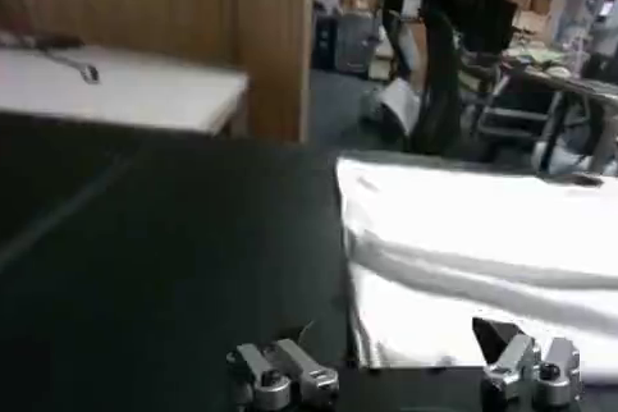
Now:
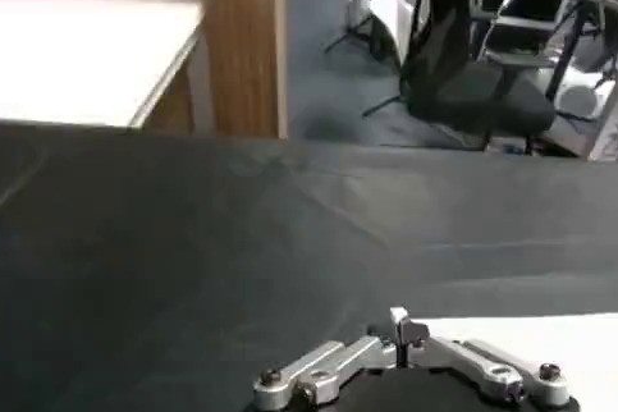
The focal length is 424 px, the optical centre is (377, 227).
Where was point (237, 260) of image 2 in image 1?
[274, 189]
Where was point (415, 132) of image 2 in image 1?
hidden
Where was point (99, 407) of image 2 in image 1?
[201, 230]
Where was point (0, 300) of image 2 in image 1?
[144, 191]
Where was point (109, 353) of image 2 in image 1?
[204, 214]
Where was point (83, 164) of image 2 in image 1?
[179, 145]
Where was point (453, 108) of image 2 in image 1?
hidden
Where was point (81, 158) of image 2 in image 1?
[178, 142]
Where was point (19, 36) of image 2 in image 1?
[127, 89]
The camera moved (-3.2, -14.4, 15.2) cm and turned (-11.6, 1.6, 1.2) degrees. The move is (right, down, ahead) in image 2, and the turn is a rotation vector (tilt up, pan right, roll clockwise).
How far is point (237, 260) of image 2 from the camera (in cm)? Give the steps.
In image 1: (274, 189)
Lens distortion: small
Without the rotation = (274, 189) rotated by (11.6, -1.6, -1.2) degrees = (255, 101)
Parallax in y = 101 − 260 = -159 px
Pixels from centre = 101 − 227 = -126 px
Depth = (focal length × move down − pixels from centre × move ahead) / parallax = (424 × (-14.4) − (-126) × 15.2) / (-159) = (-6105.6 − (-1915.2)) / (-159) = -4190.4 / (-159) = 26.4 cm
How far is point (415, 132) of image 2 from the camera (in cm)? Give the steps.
In image 1: hidden, so can't triangulate
Estimated depth ≈ 233.4 cm
